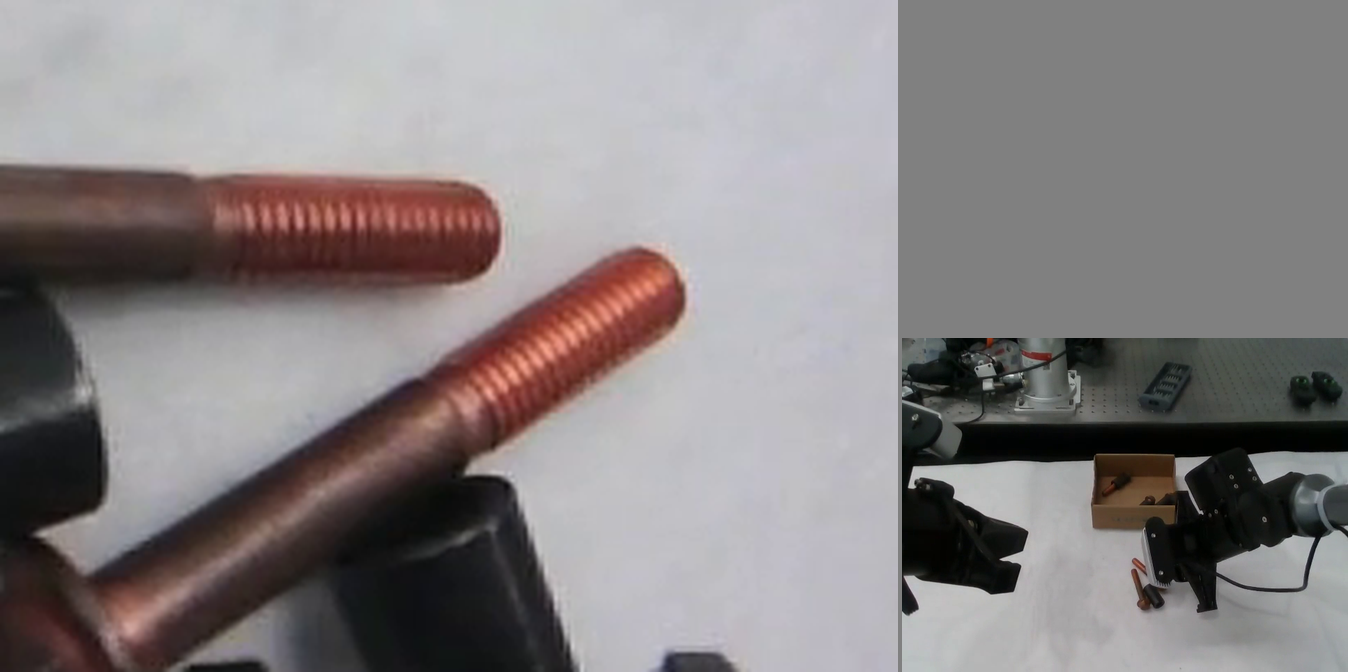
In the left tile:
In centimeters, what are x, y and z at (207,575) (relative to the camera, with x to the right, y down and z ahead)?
(-1.9, 1.9, 12.6)

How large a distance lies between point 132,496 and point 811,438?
7.2cm

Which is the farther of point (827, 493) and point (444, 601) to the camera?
point (827, 493)

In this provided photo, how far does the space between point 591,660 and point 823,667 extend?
0.029 meters

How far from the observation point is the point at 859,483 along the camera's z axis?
0.170m

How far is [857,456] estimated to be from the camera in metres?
0.169

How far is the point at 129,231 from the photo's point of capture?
12.1cm

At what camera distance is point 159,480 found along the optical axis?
133 mm

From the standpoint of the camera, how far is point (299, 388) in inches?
5.46

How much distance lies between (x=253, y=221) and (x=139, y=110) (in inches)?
0.54

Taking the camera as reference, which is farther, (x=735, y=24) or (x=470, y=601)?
(x=735, y=24)

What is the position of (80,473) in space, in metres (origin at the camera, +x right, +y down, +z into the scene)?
(-0.027, 0.010, 0.116)

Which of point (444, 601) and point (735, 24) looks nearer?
point (444, 601)

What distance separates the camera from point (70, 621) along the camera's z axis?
117mm

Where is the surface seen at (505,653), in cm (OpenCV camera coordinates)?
(0.5, 2.6, 13.2)

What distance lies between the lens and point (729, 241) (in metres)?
0.160

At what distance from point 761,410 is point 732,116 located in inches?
1.18

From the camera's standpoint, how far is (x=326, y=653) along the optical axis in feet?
0.465

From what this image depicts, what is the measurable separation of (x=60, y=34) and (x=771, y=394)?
0.259 feet

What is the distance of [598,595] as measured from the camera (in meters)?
0.155

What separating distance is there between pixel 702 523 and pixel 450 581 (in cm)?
4.0
